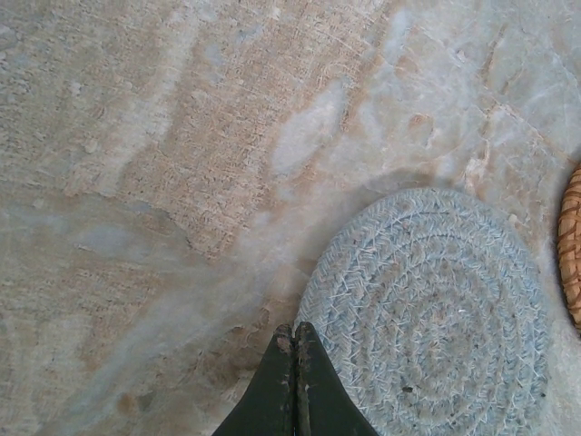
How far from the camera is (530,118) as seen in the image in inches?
5.81

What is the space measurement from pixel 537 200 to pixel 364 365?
10.5cm

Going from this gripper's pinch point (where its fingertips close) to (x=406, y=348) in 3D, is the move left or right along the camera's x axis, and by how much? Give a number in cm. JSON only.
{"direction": "right", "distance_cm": 3.4}

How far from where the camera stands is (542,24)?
15.5 centimetres

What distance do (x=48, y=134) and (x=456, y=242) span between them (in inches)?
4.80

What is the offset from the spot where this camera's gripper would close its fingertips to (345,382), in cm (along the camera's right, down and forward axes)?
(1.4, 1.3, 0.5)

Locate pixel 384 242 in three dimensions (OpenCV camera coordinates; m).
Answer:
(0.029, 0.007, 0.108)

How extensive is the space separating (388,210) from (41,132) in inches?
3.75

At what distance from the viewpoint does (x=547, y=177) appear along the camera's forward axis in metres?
0.15

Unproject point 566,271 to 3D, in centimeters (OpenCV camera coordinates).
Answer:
(11.2, 2.1, 14.2)

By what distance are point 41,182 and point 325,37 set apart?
9.1 centimetres

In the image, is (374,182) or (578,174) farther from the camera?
(578,174)

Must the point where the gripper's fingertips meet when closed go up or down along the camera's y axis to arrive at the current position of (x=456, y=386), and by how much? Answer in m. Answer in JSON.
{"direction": "down", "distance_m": 0.021}

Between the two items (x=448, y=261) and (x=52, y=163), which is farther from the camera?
(x=448, y=261)

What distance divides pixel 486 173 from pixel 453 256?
41mm

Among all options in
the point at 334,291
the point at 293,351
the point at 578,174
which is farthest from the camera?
the point at 578,174

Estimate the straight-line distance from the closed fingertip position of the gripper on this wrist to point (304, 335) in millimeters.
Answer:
13

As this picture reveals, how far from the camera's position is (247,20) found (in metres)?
0.10

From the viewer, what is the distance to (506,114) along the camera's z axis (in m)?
0.14

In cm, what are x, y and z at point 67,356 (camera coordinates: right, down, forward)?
(-5.2, 3.2, 8.2)

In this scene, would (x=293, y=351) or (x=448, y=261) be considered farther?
(x=448, y=261)

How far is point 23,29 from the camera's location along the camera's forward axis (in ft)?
0.27

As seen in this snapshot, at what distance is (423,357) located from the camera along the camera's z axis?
0.11 metres

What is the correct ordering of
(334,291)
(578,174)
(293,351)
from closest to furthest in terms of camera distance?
(293,351), (334,291), (578,174)

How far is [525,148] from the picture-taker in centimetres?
14.5

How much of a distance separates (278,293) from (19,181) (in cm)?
6.9

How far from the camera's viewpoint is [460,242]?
120 mm
